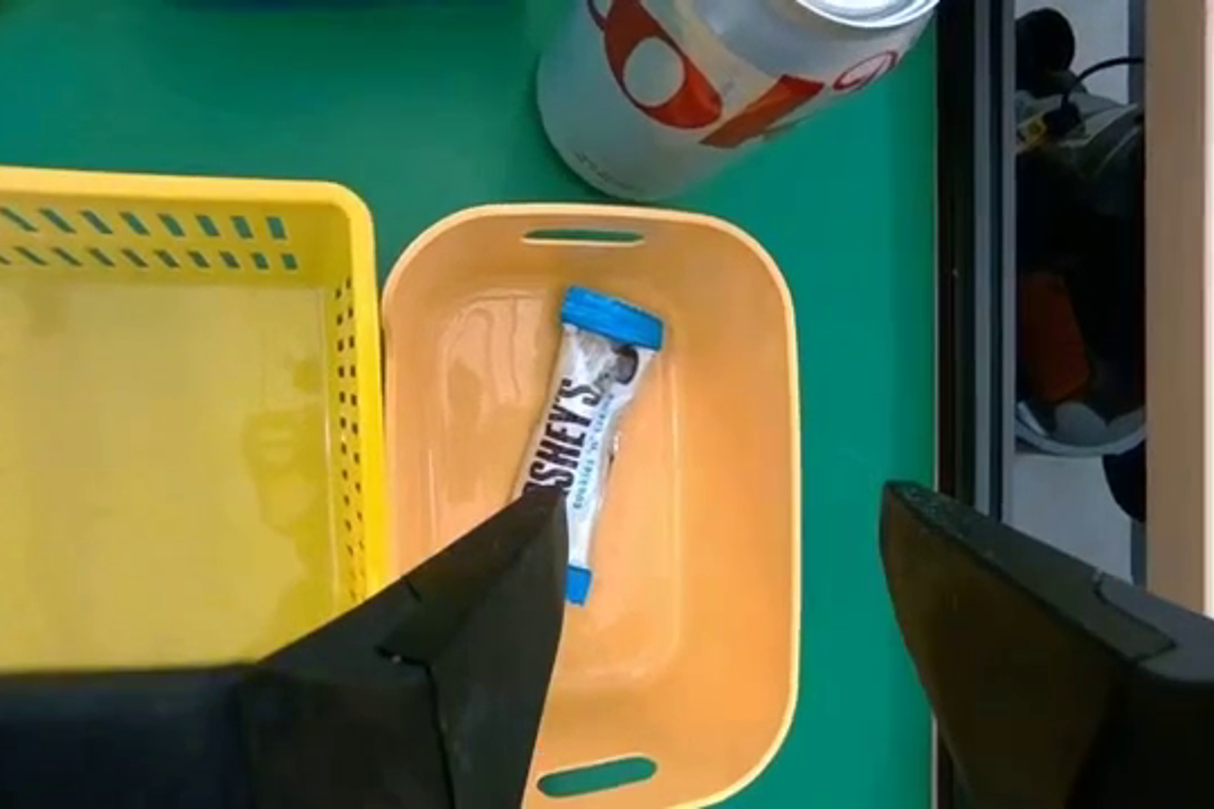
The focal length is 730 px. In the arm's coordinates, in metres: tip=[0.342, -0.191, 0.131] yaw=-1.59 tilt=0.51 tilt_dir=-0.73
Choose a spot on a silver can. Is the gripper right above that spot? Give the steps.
Silver can: pixel (720, 79)
Spot straight below the gripper: (548, 474)
Offset right in the image ≈ 0.014 m
Offset up in the image ≈ 0.083 m
Image right, in the arm's axes = (cos(yaw), sin(yaw)) = (cos(-1.59), sin(-1.59)) = (-0.019, -1.000)
Image up, in the arm's axes = (-sin(yaw), cos(yaw)) = (1.000, -0.019)
Move = offset right · image right + offset up · image up = 0.014 · (-0.019, -1.000) + 0.083 · (1.000, -0.019) = (0.083, -0.016) m
Target = tip + move = (0.342, -0.191) + (0.083, -0.016) = (0.425, -0.207) m
Distance to move = √(0.083² + (-0.016)²) = 0.085 m
Lined up (within 0.02 m)? 0.085 ≥ 0.02, so no
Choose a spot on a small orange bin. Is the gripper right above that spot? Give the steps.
Small orange bin: pixel (709, 295)
Spot straight below the gripper: (548, 474)
Offset right in the image ≈ 0.042 m
Offset up in the image ≈ 0.052 m
Image right, in the arm's axes = (cos(yaw), sin(yaw)) = (cos(-1.59), sin(-1.59)) = (-0.019, -1.000)
Image up, in the arm's axes = (-sin(yaw), cos(yaw)) = (1.000, -0.019)
Move = offset right · image right + offset up · image up = 0.042 · (-0.019, -1.000) + 0.052 · (1.000, -0.019) = (0.051, -0.043) m
Target = tip + move = (0.342, -0.191) + (0.051, -0.043) = (0.393, -0.234) m
Distance to move = √(0.051² + (-0.043)²) = 0.067 m
Lined up (within 0.02 m)? 0.067 ≥ 0.02, so no
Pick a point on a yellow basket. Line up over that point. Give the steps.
Yellow basket: pixel (147, 225)
Spot straight below the gripper: (548, 474)
Offset right in the image ≈ -0.097 m
Offset up in the image ≈ 0.059 m
Image right, in the arm's axes = (cos(yaw), sin(yaw)) = (cos(-1.59), sin(-1.59)) = (-0.019, -1.000)
Image up, in the arm's axes = (-sin(yaw), cos(yaw)) = (1.000, -0.019)
Move = offset right · image right + offset up · image up = -0.097 · (-0.019, -1.000) + 0.059 · (1.000, -0.019) = (0.061, 0.096) m
Target = tip + move = (0.342, -0.191) + (0.061, 0.096) = (0.403, -0.095) m
Distance to move = √(0.061² + 0.096²) = 0.114 m
Lined up already (within 0.02 m)? 0.114 ≥ 0.02, so no
